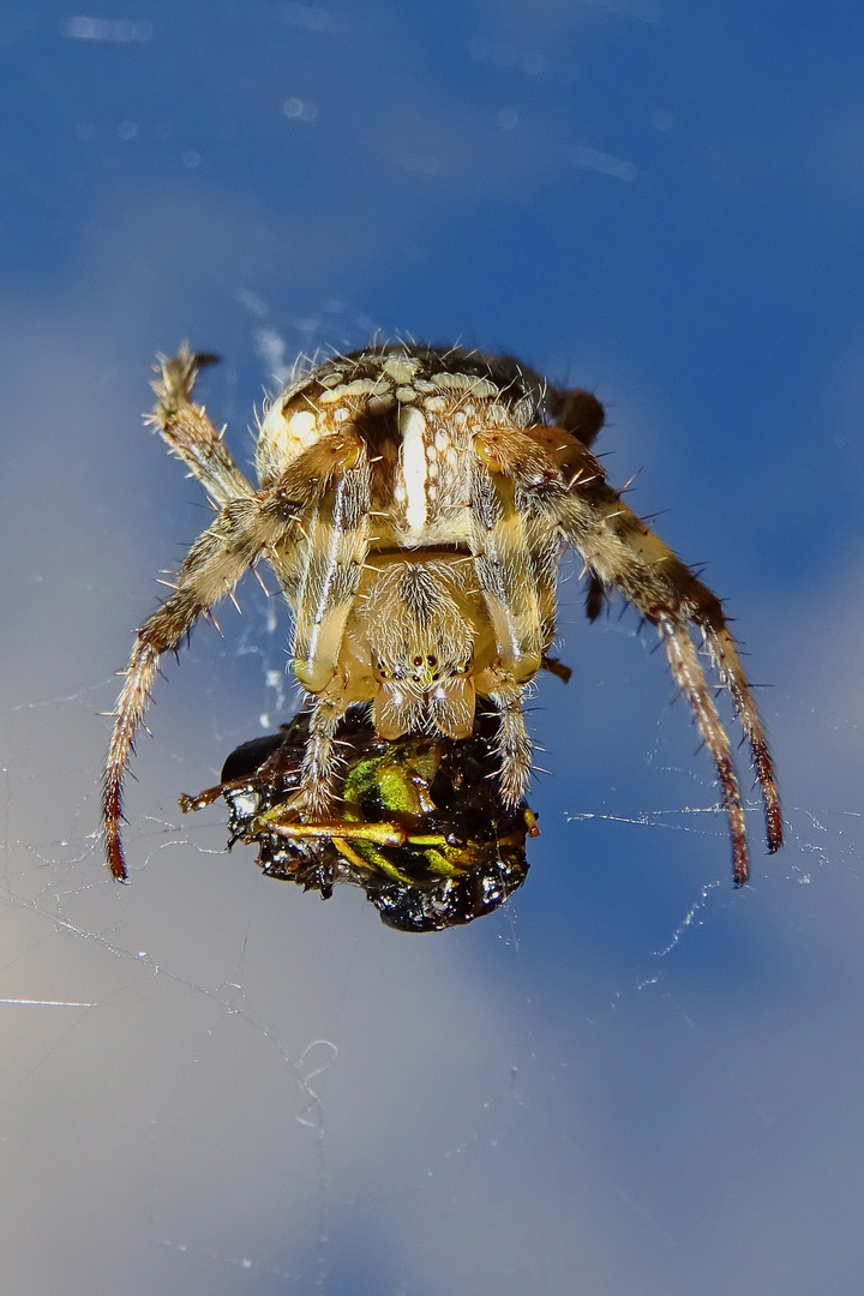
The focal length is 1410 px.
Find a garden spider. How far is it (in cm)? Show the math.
Position in the image: (425, 561)
Endpoints: (150, 420), (731, 643)
Apparent size = sqrt((731 - 150)^2 + (643 - 420)^2) = 622 px
Real size: about 1.7 cm
Distance = focal length * real size / apparent size = 1410 * 1.7 / 622 = 3.9 cm
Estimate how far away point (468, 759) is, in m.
0.04
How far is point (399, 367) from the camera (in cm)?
4.2
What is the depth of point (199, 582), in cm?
3.8
